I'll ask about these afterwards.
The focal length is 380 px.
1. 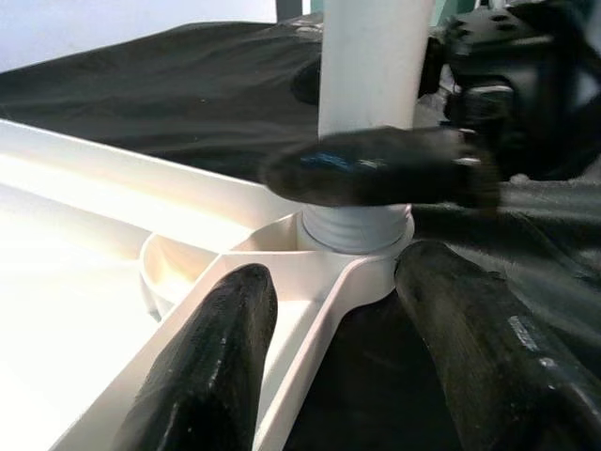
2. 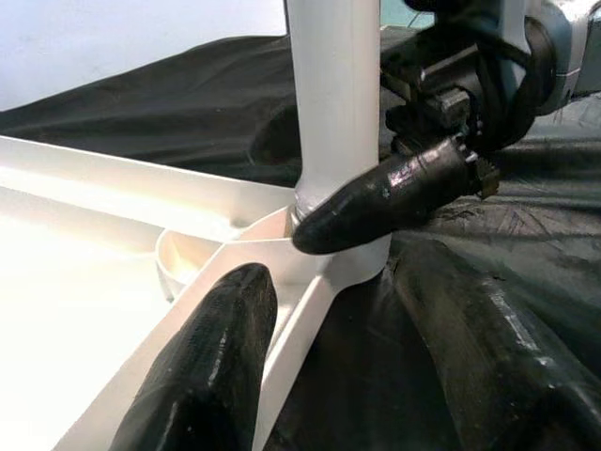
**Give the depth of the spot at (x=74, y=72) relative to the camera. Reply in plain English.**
50.6cm.

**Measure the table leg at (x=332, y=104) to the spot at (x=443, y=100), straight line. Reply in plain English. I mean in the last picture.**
Best guess: 4.4cm.

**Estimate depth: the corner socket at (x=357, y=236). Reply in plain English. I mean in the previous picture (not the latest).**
Estimated at 16.5cm.

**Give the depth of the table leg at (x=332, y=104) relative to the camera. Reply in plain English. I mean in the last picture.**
Its depth is about 15.1cm.

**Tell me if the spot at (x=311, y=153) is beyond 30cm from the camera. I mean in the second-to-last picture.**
No

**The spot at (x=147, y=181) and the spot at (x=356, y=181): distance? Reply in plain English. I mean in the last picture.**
Roughly 15.3cm in a straight line.

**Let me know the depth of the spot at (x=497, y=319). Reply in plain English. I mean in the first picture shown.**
About 6.4cm from the camera.

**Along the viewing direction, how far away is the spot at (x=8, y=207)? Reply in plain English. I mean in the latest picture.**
24.8cm or so.

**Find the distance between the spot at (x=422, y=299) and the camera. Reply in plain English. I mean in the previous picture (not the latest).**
It's roughly 8.6cm from the lens.

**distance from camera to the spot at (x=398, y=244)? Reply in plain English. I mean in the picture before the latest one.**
It's roughly 17.3cm from the lens.

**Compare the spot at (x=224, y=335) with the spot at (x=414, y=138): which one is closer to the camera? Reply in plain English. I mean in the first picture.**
The spot at (x=224, y=335) sits closer.

